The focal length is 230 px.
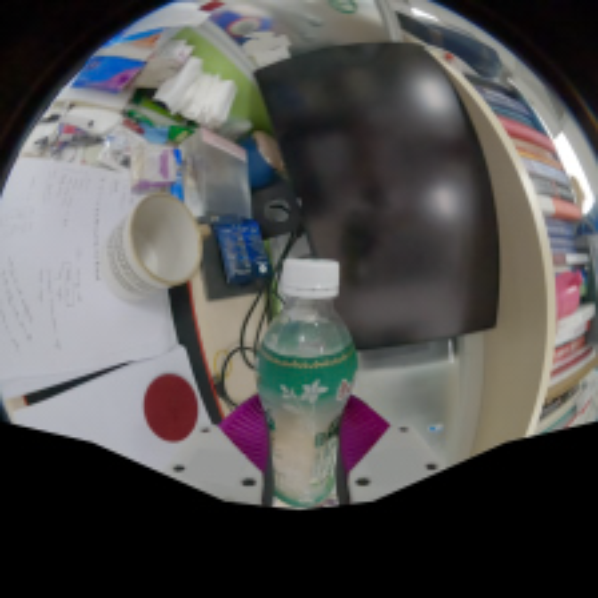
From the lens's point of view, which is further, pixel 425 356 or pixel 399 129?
pixel 425 356

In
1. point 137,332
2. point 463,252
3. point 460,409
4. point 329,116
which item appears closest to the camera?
point 137,332

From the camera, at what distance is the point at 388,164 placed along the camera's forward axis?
0.28 metres

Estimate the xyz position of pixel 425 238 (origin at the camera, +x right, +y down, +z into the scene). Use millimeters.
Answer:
(190, -89, 307)

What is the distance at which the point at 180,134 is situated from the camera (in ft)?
0.85

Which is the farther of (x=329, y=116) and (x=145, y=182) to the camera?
(x=329, y=116)

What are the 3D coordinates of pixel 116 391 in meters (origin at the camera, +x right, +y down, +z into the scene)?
(-0.184, 0.093, 0.163)

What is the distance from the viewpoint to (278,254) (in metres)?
0.49

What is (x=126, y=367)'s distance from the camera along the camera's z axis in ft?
0.61

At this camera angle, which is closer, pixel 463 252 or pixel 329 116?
pixel 329 116

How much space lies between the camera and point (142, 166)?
0.647 feet

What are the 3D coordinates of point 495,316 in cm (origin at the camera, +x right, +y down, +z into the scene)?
(35.3, 3.3, 30.7)

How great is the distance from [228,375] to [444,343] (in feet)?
1.41

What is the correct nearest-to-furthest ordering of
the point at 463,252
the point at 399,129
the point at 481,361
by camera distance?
the point at 399,129, the point at 463,252, the point at 481,361

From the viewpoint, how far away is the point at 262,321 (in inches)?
18.84

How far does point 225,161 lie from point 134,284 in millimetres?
263

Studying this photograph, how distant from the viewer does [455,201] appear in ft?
0.88

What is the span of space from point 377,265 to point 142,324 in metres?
0.33

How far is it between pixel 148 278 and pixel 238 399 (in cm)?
28.0

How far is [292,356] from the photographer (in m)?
0.10

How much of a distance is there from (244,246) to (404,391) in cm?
44.9

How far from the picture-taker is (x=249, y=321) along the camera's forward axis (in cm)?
44.0

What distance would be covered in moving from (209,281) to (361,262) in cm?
23.7
